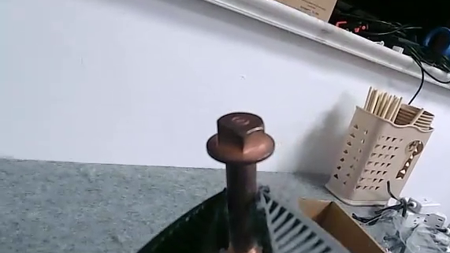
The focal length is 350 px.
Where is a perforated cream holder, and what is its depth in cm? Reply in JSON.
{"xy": [381, 151], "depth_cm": 59.9}
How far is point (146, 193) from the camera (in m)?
0.438
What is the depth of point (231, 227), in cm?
12.1
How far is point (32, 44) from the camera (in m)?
0.381
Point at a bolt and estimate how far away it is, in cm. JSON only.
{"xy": [240, 145], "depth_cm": 10.6}
